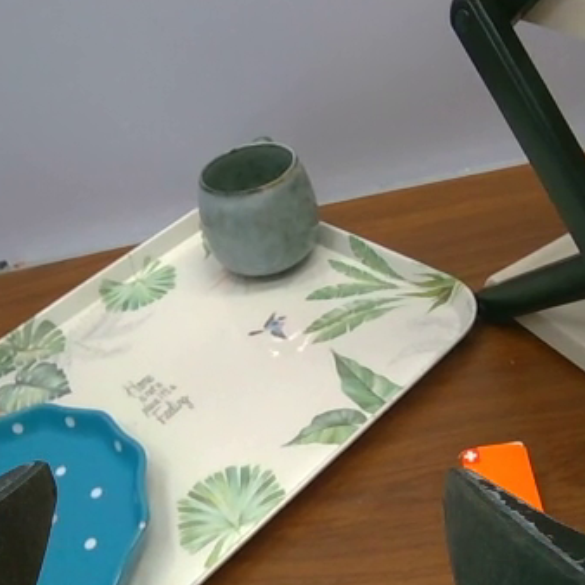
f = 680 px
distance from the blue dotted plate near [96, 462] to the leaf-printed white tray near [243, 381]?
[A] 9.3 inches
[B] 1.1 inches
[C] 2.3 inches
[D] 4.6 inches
D
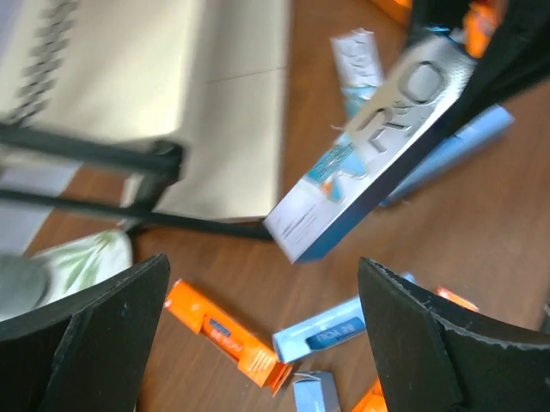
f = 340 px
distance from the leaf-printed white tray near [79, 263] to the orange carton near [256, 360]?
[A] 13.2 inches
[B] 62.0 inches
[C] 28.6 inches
A
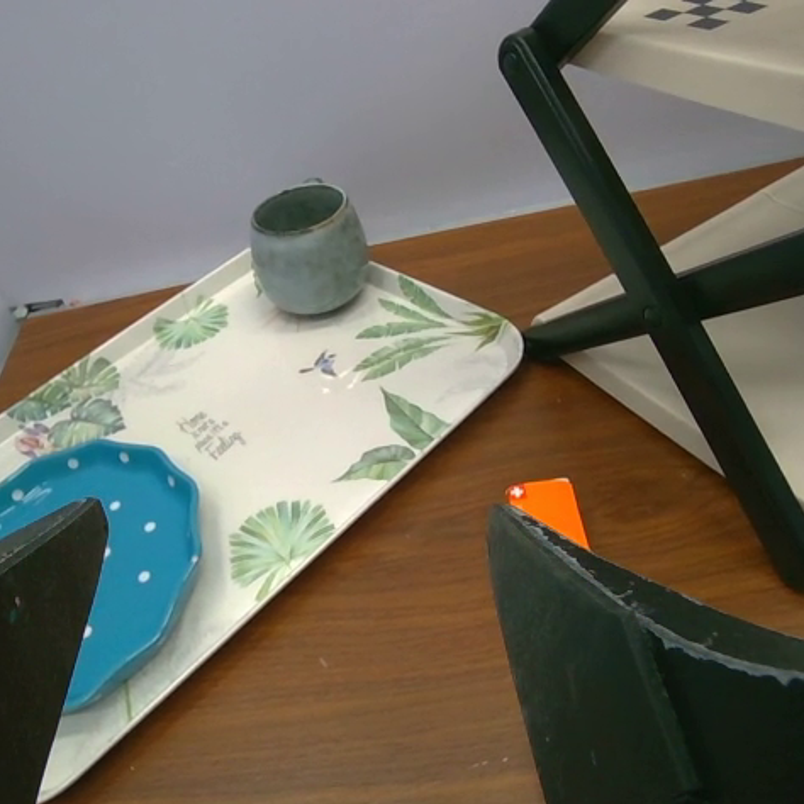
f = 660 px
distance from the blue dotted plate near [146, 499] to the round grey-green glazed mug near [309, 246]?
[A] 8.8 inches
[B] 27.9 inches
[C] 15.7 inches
A
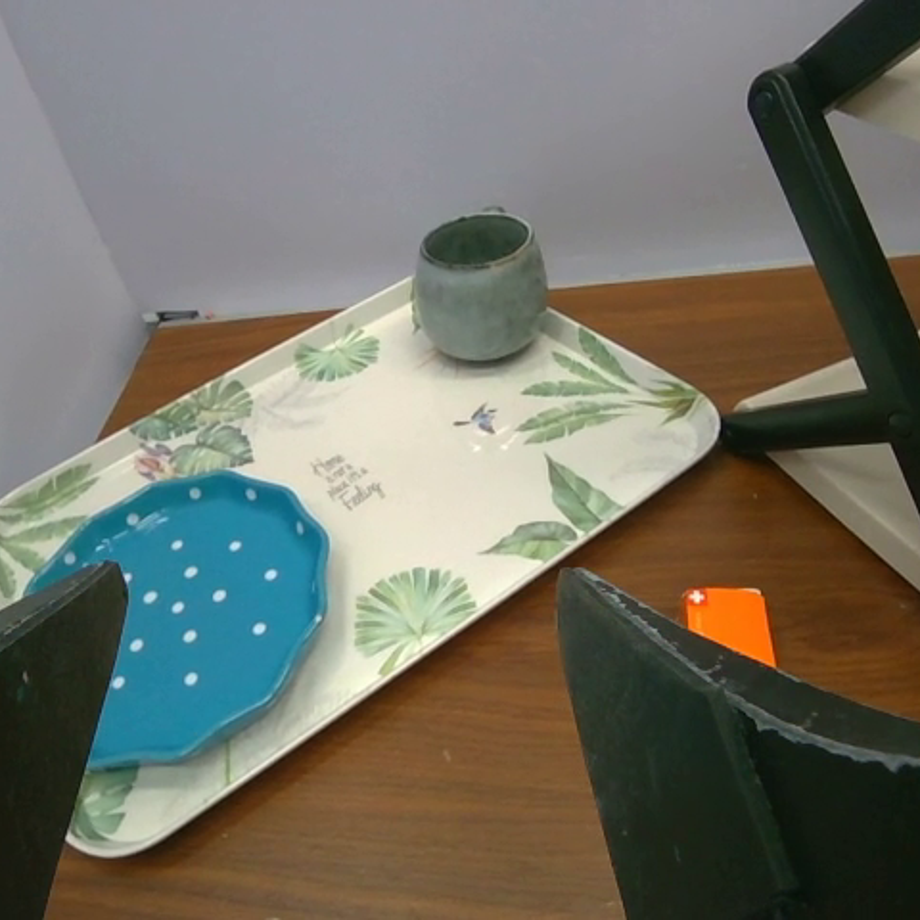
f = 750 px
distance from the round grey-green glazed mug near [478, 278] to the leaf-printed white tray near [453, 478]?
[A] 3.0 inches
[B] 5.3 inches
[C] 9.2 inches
B
